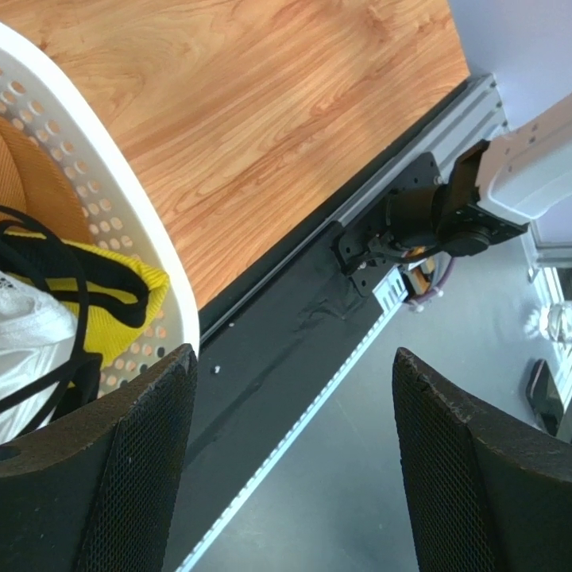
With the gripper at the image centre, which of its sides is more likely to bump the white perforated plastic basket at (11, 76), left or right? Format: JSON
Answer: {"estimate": "left"}
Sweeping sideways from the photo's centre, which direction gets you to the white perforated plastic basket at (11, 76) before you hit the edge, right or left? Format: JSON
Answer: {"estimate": "left"}
